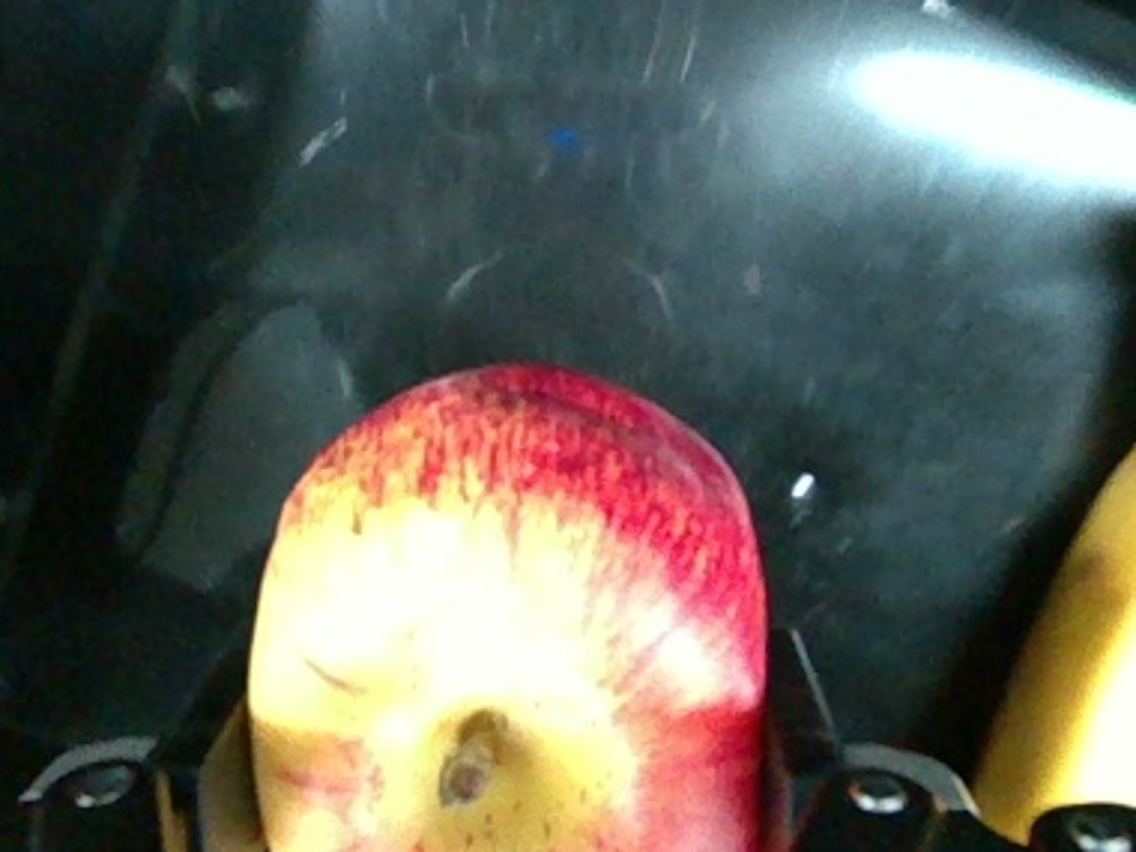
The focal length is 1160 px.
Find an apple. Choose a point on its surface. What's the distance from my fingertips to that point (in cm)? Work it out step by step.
Where the fingertips would meet: pixel (516, 722), depth ≈ 16.4 cm
Apple: pixel (509, 659), depth ≈ 12.6 cm
Ahead = object depth − fingertip depth = 12.6 − 16.4 = -3.8 cm
Right of the fingertips ≈ 0.2 cm
Down from the fingertips ≈ -2.2 cm
Distance = √(ahead² + right² + down²) = √((-3.8)² + 0.2² + (-2.2)²) = 4.4 cm
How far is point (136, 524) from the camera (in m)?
0.242
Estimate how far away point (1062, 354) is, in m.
0.236
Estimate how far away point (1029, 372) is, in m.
0.237
